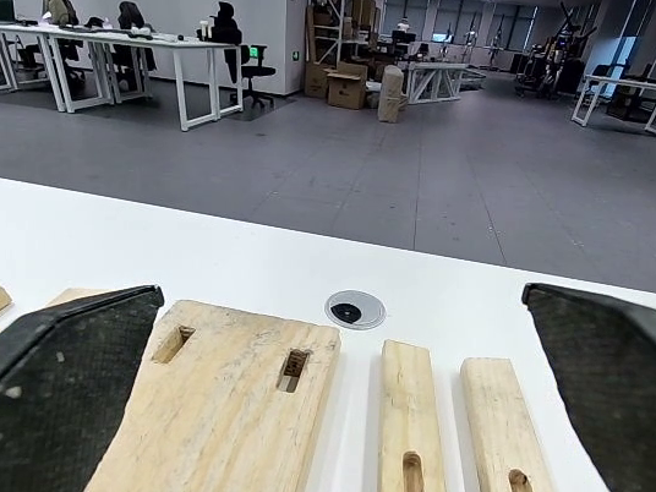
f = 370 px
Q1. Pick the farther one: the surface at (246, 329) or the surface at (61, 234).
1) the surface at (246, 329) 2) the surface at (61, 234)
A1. 2)

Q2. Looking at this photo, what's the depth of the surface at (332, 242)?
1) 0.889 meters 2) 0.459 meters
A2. 2)

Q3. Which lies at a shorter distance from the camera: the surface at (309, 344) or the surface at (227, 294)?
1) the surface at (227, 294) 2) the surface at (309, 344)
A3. 2)

